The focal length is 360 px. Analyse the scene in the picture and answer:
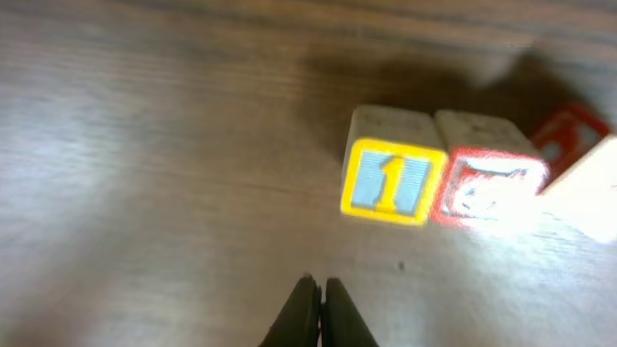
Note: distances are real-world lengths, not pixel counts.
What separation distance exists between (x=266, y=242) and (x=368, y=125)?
0.089 metres

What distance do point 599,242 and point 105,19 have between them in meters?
0.226

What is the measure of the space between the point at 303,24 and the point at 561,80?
95 millimetres

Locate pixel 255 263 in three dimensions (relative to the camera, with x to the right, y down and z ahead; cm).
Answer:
(-2.8, 4.7, 18.9)

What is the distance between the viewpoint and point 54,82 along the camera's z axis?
150mm

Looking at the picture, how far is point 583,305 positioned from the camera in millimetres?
176

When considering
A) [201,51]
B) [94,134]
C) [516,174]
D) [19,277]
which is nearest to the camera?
[516,174]

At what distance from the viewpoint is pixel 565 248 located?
159 mm

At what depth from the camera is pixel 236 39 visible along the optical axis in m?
0.131

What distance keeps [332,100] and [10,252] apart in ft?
0.680

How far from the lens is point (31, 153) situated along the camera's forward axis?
171 millimetres

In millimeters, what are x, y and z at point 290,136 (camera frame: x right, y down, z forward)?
(-7, -16, 149)

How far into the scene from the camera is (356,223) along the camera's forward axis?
0.550 feet

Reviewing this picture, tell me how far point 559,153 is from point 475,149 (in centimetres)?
3.2

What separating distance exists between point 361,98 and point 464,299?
12.1 cm

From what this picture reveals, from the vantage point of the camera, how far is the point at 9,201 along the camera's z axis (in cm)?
18.8

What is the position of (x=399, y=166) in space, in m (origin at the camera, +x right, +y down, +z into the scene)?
(0.030, -0.002, 0.116)

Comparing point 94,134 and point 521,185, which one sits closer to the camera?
point 521,185

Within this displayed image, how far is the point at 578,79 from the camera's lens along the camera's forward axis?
123mm

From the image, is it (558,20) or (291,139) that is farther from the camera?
(291,139)

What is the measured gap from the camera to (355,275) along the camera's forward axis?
185 millimetres

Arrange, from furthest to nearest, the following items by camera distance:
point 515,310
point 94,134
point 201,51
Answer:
1. point 515,310
2. point 94,134
3. point 201,51

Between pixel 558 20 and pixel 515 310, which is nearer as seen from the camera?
pixel 558 20
